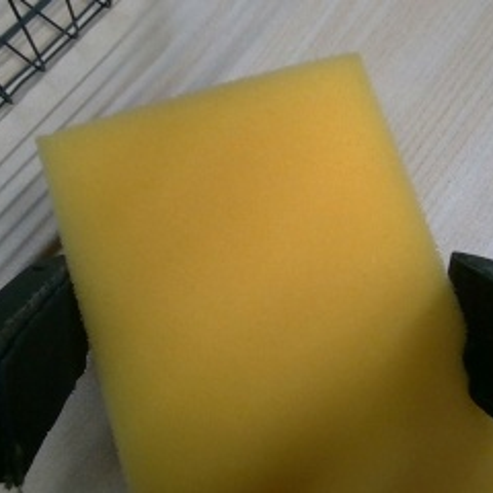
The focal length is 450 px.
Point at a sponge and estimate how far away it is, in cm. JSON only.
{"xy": [272, 319], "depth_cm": 7.7}
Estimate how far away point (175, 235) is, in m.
0.08
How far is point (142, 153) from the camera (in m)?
0.08
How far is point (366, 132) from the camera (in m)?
0.09
